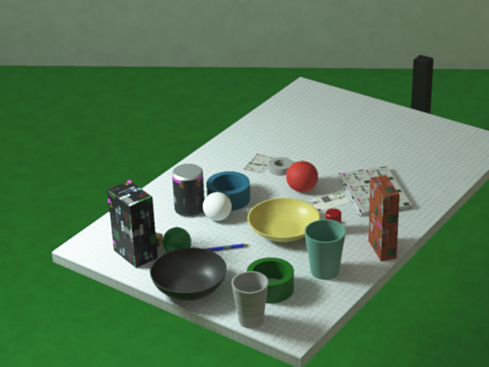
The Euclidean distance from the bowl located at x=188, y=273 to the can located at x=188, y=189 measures 0.8 feet.
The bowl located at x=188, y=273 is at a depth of 8.7 feet.
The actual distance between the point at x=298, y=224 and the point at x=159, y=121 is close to 8.1 feet.
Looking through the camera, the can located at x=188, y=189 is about 9.2 feet away.
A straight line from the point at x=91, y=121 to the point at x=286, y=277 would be 9.2 feet long.
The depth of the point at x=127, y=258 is 8.8 feet.
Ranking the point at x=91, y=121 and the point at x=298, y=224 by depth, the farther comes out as the point at x=91, y=121.
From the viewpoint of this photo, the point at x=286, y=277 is 8.4 feet away.
